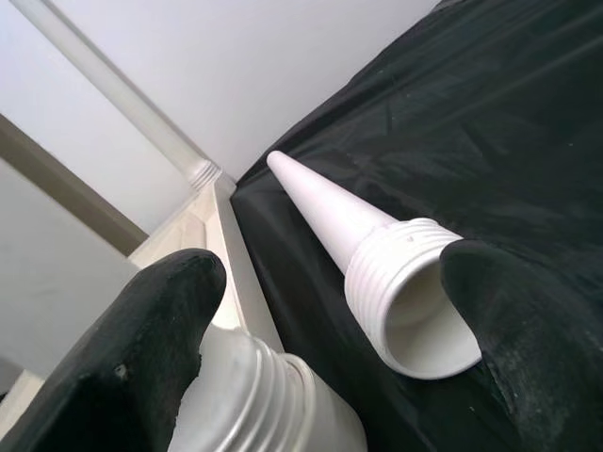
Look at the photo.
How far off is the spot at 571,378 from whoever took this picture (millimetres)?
about 61 mm
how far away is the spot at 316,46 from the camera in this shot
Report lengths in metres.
about 0.544 m
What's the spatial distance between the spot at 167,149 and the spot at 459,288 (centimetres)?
about 51.3 cm
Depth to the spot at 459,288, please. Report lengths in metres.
about 0.092 m
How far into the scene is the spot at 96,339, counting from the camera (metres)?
about 0.062 m
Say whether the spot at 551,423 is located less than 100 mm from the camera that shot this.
yes
